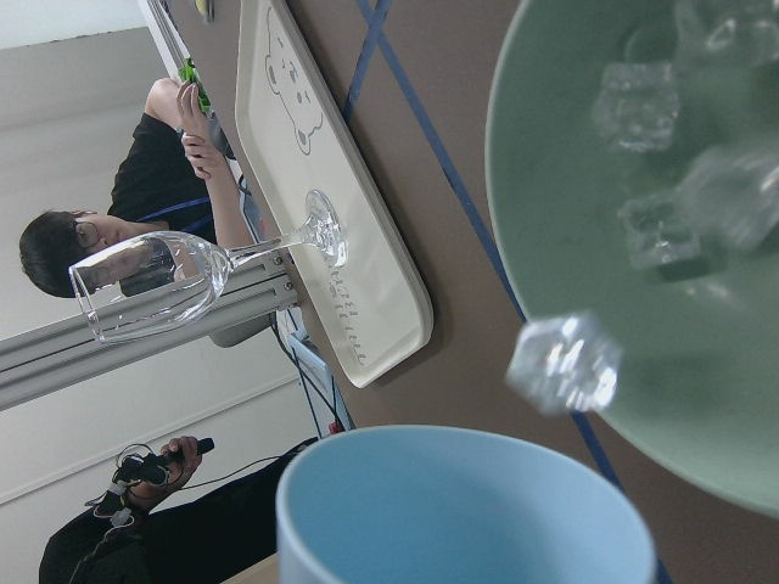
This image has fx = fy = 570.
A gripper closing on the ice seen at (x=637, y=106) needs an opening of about 2.4 cm.
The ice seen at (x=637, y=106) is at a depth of 16.2 cm.
